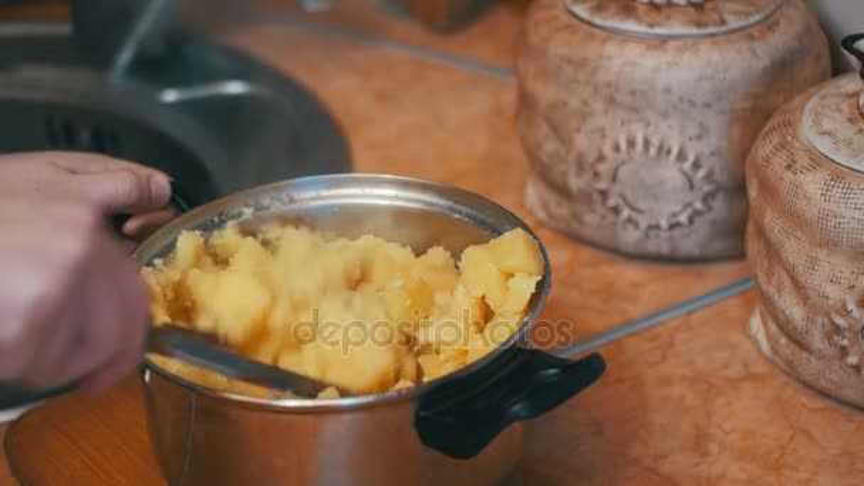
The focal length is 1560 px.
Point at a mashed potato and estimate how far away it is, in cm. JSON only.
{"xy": [344, 303], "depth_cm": 73.1}
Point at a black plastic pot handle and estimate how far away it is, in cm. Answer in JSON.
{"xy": [499, 398], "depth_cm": 66.4}
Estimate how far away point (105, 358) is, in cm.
61.3
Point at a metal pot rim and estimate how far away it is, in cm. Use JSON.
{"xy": [350, 182], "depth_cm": 80.5}
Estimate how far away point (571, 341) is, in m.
0.84
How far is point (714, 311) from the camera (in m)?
0.87
